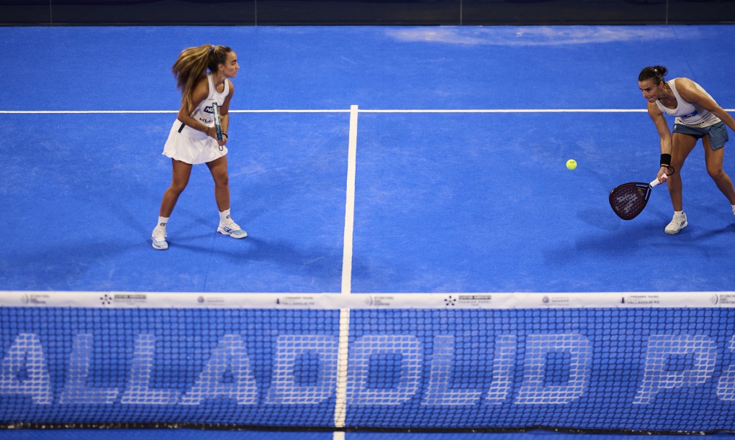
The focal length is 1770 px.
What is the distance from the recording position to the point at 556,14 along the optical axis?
2902 centimetres

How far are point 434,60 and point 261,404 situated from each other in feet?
47.0

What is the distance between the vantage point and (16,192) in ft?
58.4

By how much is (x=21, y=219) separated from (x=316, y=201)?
2.87 m

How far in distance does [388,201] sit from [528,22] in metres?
12.1

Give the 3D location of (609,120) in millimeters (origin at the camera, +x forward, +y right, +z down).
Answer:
(21090, 2884, -1189)

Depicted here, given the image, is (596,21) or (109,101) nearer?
(109,101)

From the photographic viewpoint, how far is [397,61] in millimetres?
25278

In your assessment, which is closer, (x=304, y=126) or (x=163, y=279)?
(x=163, y=279)

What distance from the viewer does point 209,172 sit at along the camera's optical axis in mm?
19008

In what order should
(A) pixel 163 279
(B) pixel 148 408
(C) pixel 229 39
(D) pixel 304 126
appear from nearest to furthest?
(B) pixel 148 408 → (A) pixel 163 279 → (D) pixel 304 126 → (C) pixel 229 39

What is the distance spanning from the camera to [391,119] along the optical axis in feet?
69.5

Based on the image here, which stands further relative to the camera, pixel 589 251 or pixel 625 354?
pixel 589 251

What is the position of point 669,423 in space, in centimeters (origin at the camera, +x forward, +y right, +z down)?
(1138, 194, 131)

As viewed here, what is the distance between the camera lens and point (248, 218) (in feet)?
55.1

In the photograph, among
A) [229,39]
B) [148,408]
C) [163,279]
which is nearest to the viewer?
[148,408]

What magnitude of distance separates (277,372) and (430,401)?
109 cm

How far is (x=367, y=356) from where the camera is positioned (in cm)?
1238

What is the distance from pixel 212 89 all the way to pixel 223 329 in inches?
96.7

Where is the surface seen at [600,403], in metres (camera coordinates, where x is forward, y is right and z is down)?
(11.66, 1.53, 1.21)

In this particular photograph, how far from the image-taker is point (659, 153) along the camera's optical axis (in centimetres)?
1931

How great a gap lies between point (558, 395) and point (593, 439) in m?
0.63

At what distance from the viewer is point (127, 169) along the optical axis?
1876 centimetres
